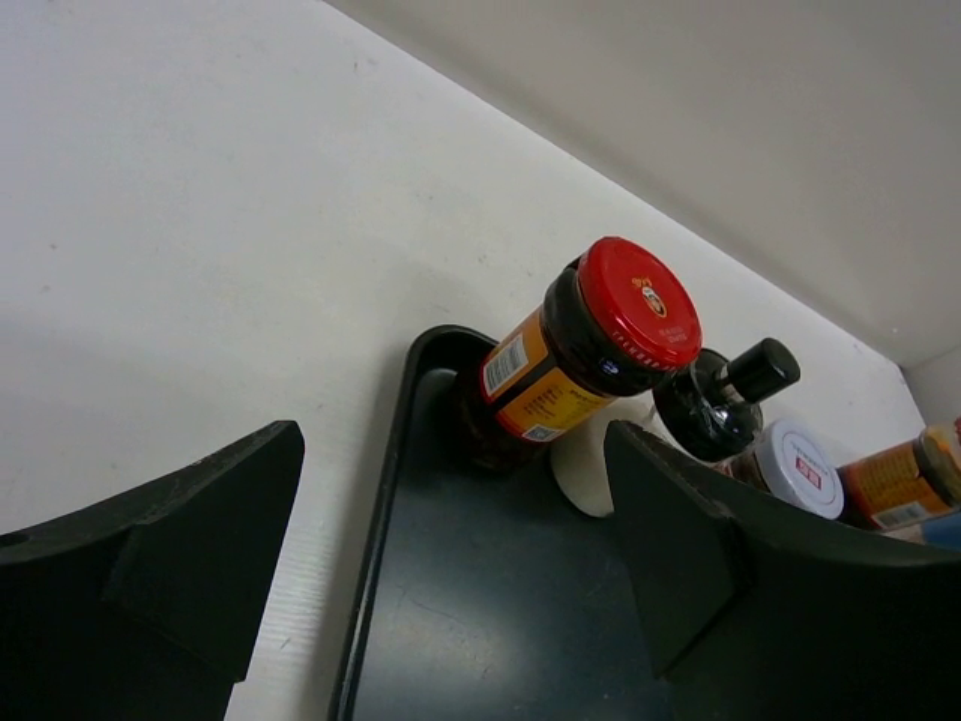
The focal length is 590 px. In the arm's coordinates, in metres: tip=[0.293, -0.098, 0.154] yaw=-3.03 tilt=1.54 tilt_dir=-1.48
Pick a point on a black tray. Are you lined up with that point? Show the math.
Black tray: at (496, 612)
Going straight down, the gripper lands at: (277, 581)
Error right in the picture ≈ 0.110 m
Error up in the picture ≈ 0.003 m
Picture right, in the arm's axes = (cos(yaw), sin(yaw)) = (cos(-3.03), sin(-3.03)) = (-0.994, -0.111)
Picture up, in the arm's axes = (-sin(yaw), cos(yaw)) = (0.111, -0.994)
Move = error right × picture right + error up × picture up = 0.110 × (-0.994, -0.111) + 0.003 × (0.111, -0.994) = (-0.109, -0.015) m
Target = tip + move = (0.293, -0.098) + (-0.109, -0.015) = (0.184, -0.113) m
Distance to move = √((-0.109)² + (-0.015)²) = 0.110 m
Lined up (within 0.02 m)? 0.110 ≥ 0.02, so no
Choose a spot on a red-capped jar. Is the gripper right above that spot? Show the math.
Red-capped jar: at (616, 323)
Going straight down, the gripper lands at: (277, 581)
Error right in the picture ≈ 0.078 m
Error up in the picture ≈ 0.078 m
Picture right, in the arm's axes = (cos(yaw), sin(yaw)) = (cos(-3.03), sin(-3.03)) = (-0.994, -0.111)
Picture up, in the arm's axes = (-sin(yaw), cos(yaw)) = (0.111, -0.994)
Move = error right × picture right + error up × picture up = 0.078 × (-0.994, -0.111) + 0.078 × (0.111, -0.994) = (-0.069, -0.086) m
Target = tip + move = (0.293, -0.098) + (-0.069, -0.086) = (0.224, -0.184) m
Distance to move = √((-0.069)² + (-0.086)²) = 0.110 m
Lined up (within 0.02 m)? 0.110 ≥ 0.02, so no
